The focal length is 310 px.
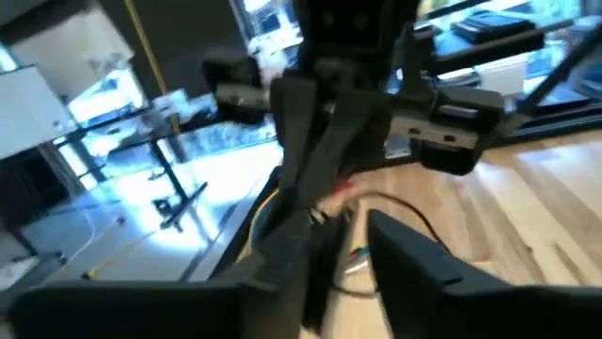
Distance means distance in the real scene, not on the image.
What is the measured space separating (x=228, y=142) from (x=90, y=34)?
6.144 ft

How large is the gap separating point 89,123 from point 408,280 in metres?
4.637

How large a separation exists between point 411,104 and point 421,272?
0.139 metres

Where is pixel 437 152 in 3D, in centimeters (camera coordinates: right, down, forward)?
(8.8, -1.3, 20.0)

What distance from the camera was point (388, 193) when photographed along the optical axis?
58.5 centimetres

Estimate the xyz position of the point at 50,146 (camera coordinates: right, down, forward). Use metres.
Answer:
(-3.056, -0.314, 3.631)

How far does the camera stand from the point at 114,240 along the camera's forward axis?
9.179 ft

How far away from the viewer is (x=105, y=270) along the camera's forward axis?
2357 millimetres

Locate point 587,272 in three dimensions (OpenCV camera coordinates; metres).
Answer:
(0.309, 0.109, 0.329)

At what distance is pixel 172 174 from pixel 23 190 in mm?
2016

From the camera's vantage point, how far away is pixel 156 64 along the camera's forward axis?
3305mm

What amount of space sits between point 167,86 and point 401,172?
11.071 feet

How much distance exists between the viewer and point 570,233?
380 mm

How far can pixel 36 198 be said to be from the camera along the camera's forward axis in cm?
357.2

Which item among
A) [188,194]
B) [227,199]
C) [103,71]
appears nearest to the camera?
[227,199]

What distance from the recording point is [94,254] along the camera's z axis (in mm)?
2671

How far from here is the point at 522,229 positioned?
1.337 ft

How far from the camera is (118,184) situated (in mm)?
4064

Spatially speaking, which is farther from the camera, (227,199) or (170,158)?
(170,158)

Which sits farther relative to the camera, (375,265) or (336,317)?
(336,317)

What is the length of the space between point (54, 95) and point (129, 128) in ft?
6.355

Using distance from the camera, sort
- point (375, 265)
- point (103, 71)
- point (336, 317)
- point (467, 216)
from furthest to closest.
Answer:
point (103, 71)
point (467, 216)
point (336, 317)
point (375, 265)

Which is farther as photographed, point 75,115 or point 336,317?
point 75,115
